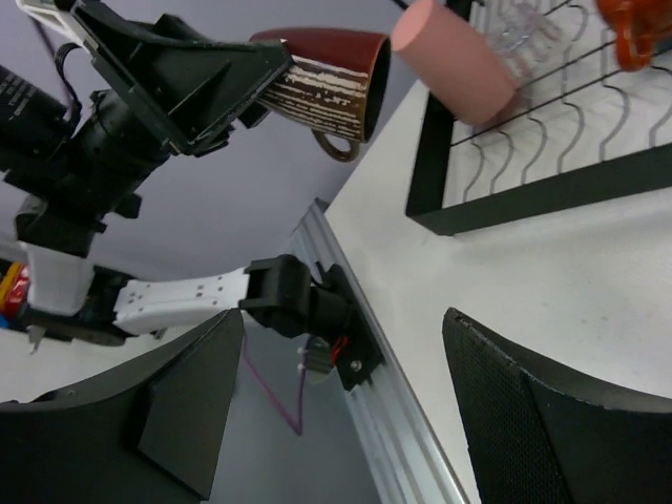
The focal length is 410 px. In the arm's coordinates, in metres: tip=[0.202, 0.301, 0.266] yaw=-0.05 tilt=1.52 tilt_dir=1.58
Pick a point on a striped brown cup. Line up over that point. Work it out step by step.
Striped brown cup: pixel (332, 89)
Going straight down, the gripper lands at: (632, 419)
Offset right in the image ≈ 0.000 m
Offset up in the image ≈ 0.130 m
Image right, in the arm's axes = (cos(yaw), sin(yaw)) = (cos(-0.05), sin(-0.05)) = (0.999, -0.050)
Image up, in the arm's axes = (-sin(yaw), cos(yaw)) = (0.050, 0.999)
Move = offset right × image right + offset up × image up = 0.000 × (0.999, -0.050) + 0.130 × (0.050, 0.999) = (0.007, 0.130) m
New position = tip + move = (0.202, 0.301) + (0.007, 0.130) = (0.209, 0.431) m
Distance to move = √(0.007² + 0.130²) = 0.130 m
Lined up before moving (within 0.02 m)? 0.130 ≥ 0.02, so no
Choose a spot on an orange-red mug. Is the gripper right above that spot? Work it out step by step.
Orange-red mug: pixel (641, 21)
Going straight down, the gripper lands at: (632, 419)
Offset right in the image ≈ 0.128 m
Offset up in the image ≈ 0.258 m
Image right, in the arm's axes = (cos(yaw), sin(yaw)) = (cos(-0.05), sin(-0.05)) = (0.999, -0.050)
Image up, in the arm's axes = (-sin(yaw), cos(yaw)) = (0.050, 0.999)
Move = offset right × image right + offset up × image up = 0.128 × (0.999, -0.050) + 0.258 × (0.050, 0.999) = (0.141, 0.251) m
New position = tip + move = (0.202, 0.301) + (0.141, 0.251) = (0.343, 0.552) m
Distance to move = √(0.141² + 0.251²) = 0.288 m
Lined up (within 0.02 m)? 0.288 ≥ 0.02, so no
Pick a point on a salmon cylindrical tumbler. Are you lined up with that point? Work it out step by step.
Salmon cylindrical tumbler: pixel (448, 55)
Going straight down, the gripper lands at: (632, 419)
Offset right in the image ≈ -0.001 m
Offset up in the image ≈ 0.330 m
Image right, in the arm's axes = (cos(yaw), sin(yaw)) = (cos(-0.05), sin(-0.05)) = (0.999, -0.050)
Image up, in the arm's axes = (-sin(yaw), cos(yaw)) = (0.050, 0.999)
Move = offset right × image right + offset up × image up = -0.001 × (0.999, -0.050) + 0.330 × (0.050, 0.999) = (0.016, 0.330) m
New position = tip + move = (0.202, 0.301) + (0.016, 0.330) = (0.218, 0.631) m
Distance to move = √(0.016² + 0.330²) = 0.330 m
Lined up (within 0.02 m)? 0.330 ≥ 0.02, so no
